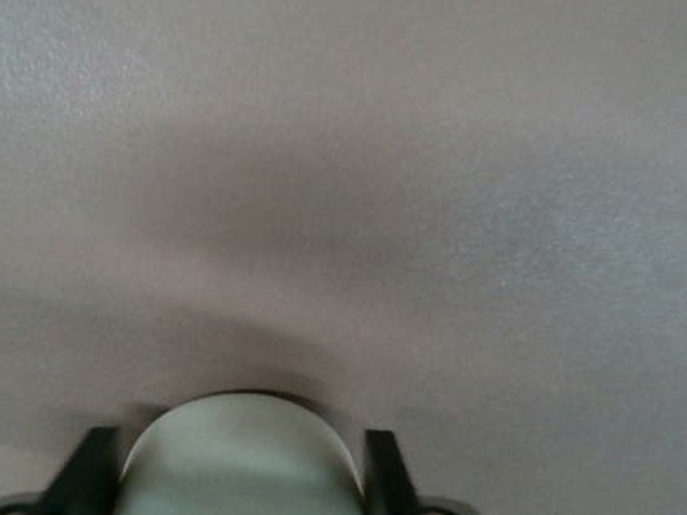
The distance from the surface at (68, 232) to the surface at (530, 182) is 0.117 metres.
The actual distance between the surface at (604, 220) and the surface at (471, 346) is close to 0.047 metres.
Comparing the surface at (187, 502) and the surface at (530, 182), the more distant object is the surface at (530, 182).
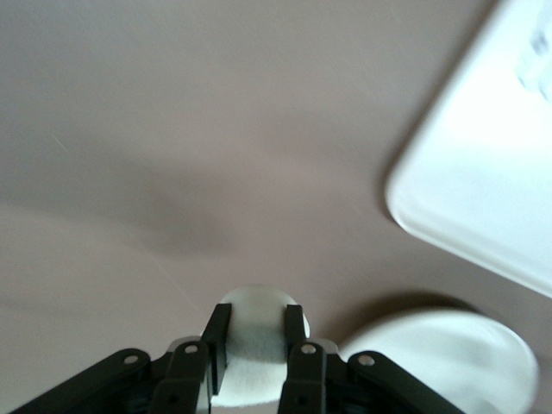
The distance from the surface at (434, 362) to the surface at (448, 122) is 0.215 metres.
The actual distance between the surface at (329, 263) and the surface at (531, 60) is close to 0.188 metres.
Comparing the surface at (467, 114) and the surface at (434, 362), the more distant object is the surface at (434, 362).
